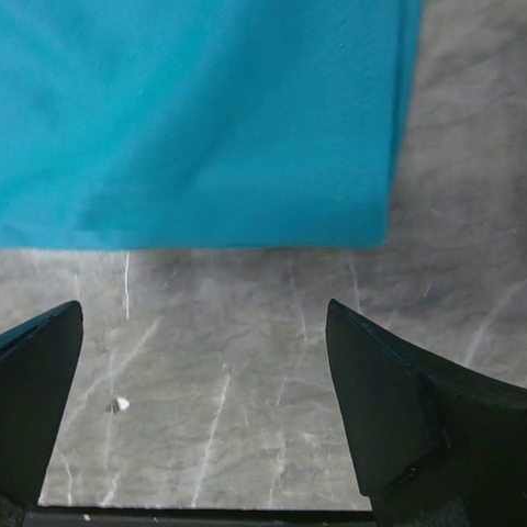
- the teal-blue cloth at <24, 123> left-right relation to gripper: Left
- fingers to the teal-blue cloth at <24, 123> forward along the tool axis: 59 mm
